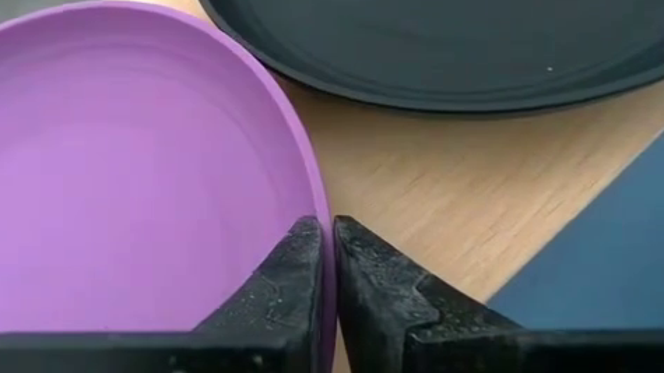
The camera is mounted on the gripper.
Q1. Moving left or right — which one takes the gripper away from the black plate at (428, 9)?
A1. Left.

Q2. Which way in the image should the gripper move, vertically, to back off from the black plate at (428, 9)? Reply with up or down.
A2. Down.

Q3. If someone slid the pink plate at (80, 178) over to the black plate at (428, 9), would it travel up or down in the frame?
A3. Up.

Q4. In the camera view, which horizontal direction from the pink plate at (80, 178) is the gripper in?
A4. Right.

Q5. Would a 100 mm advance of the gripper push its fingertips past the spot where they're even with the black plate at (428, 9)? (yes/no)
A5. Yes.

